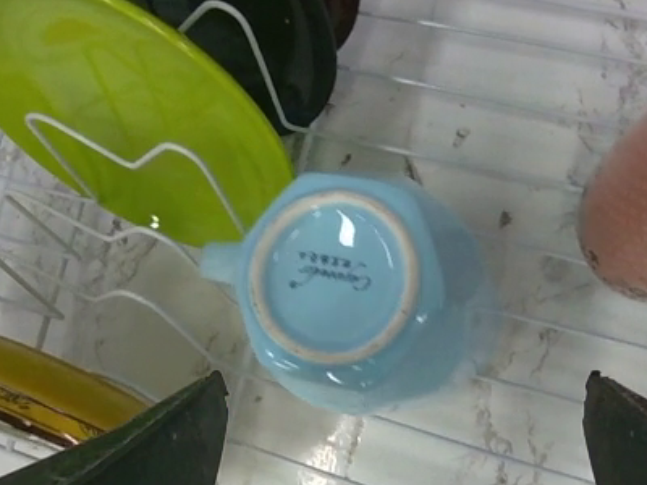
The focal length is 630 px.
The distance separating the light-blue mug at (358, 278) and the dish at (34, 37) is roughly 16 cm.
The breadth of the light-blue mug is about 7 cm.
